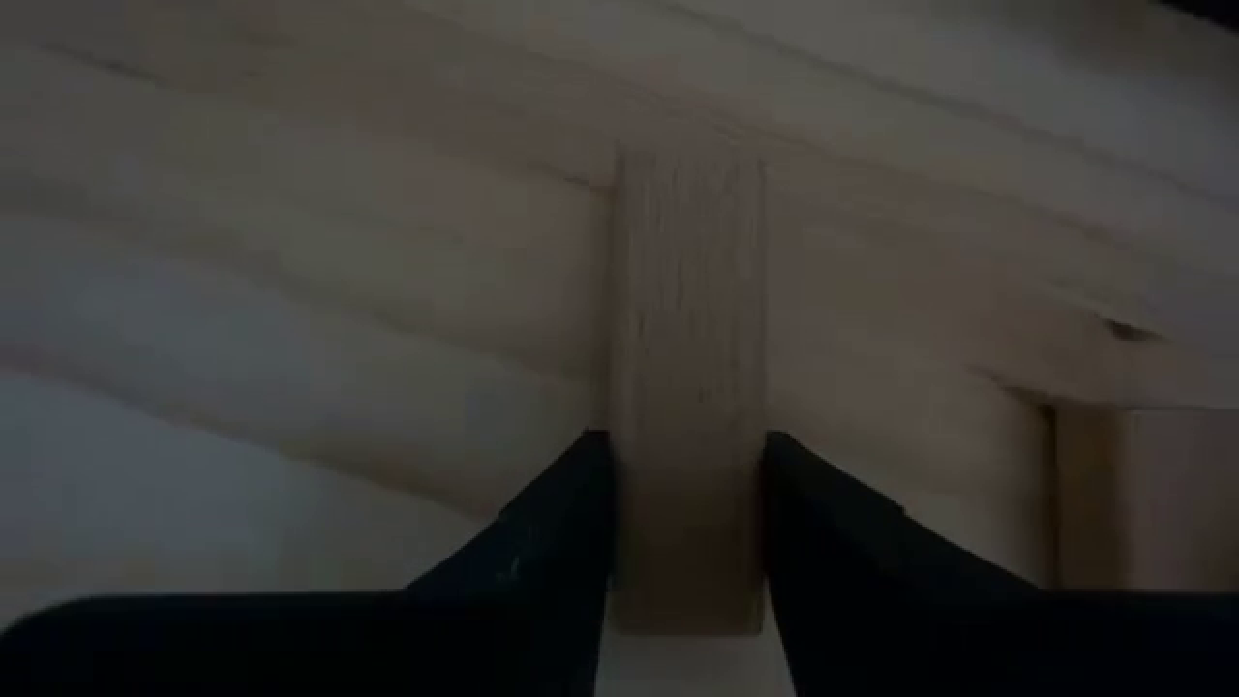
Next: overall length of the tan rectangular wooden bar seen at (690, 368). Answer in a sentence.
I'd put the tan rectangular wooden bar seen at (690, 368) at 7.4 cm.
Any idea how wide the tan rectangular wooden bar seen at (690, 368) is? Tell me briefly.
About 2.4 cm, judging by the image.
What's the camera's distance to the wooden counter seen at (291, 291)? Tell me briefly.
Somewhere near 10.1 cm.
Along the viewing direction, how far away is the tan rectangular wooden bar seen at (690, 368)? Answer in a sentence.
The depth is 9.7 cm.
